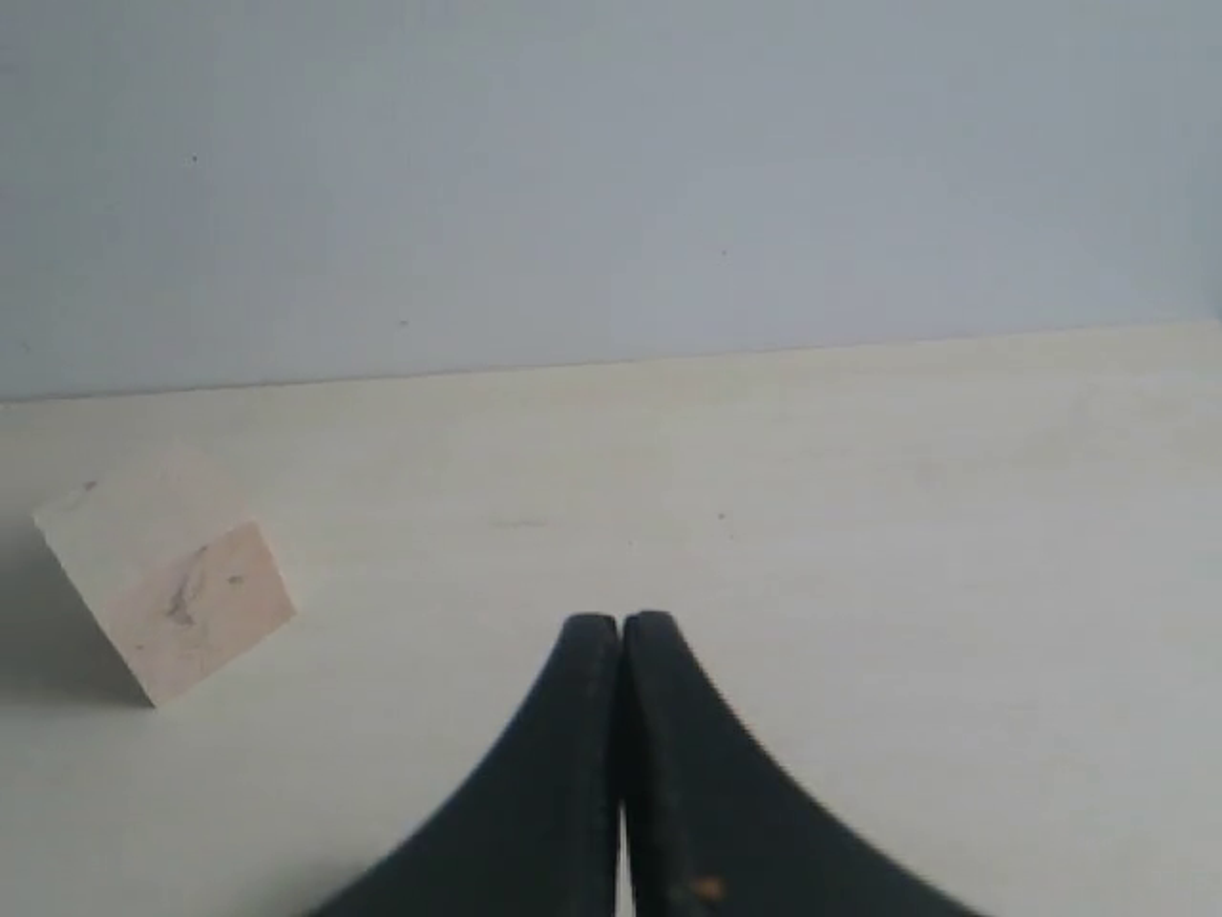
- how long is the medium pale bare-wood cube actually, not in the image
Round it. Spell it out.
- eleven centimetres
